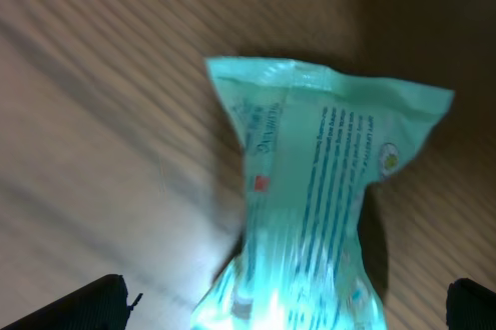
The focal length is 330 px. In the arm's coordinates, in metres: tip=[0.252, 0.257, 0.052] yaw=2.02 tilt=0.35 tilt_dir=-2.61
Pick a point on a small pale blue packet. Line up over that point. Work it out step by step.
Small pale blue packet: pixel (332, 128)
Where the gripper would land: (286, 278)
Error right in the picture ~ 0.015 m
Error up in the picture ~ 0.049 m
Picture right, in the arm's axes = (cos(yaw), sin(yaw)) = (cos(2.02), sin(2.02)) = (-0.434, 0.901)
Picture up, in the arm's axes = (-sin(yaw), cos(yaw)) = (-0.901, -0.434)
Move = error right * picture right + error up * picture up = 0.015 * (-0.434, 0.901) + 0.049 * (-0.901, -0.434) = (-0.051, -0.008) m
Goal = tip + move = (0.252, 0.257) + (-0.051, -0.008) = (0.201, 0.249) m
Length of the move = sqrt((-0.051)**2 + (-0.008)**2) = 0.052 m
Already lined up (within 0.02 m)? 0.052 >= 0.02, so no
